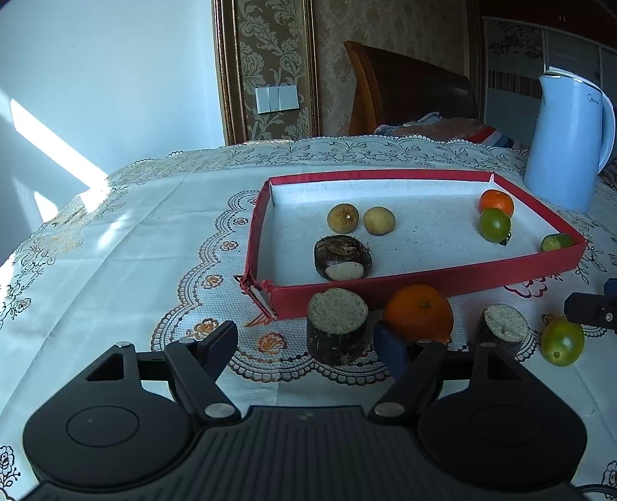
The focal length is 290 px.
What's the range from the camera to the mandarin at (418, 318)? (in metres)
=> 0.144 metres.
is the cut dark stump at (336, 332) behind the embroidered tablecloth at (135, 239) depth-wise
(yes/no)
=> No.
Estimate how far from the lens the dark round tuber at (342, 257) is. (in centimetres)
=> 20.0 centimetres.
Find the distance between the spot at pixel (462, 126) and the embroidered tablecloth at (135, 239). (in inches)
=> 68.1 inches.
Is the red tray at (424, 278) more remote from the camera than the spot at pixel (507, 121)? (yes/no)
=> No.
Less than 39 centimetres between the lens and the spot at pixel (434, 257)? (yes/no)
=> Yes.
